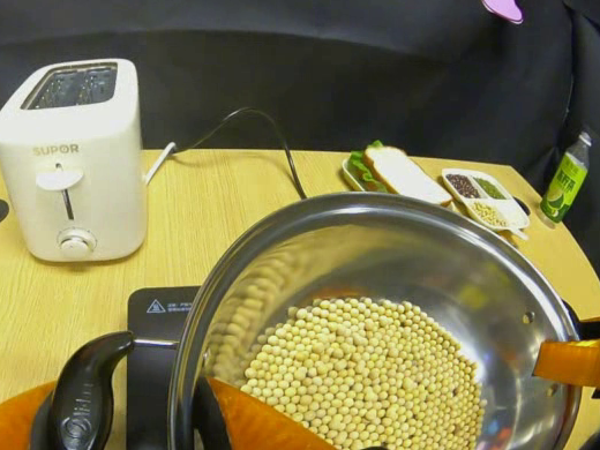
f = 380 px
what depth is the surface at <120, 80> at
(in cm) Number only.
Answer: 28.4
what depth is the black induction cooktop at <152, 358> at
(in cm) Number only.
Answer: 19.9
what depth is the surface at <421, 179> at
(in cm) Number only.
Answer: 51.4
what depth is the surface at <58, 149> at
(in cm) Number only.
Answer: 20.6
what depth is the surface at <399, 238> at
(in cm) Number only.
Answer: 24.4
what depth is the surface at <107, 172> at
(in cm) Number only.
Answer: 23.8
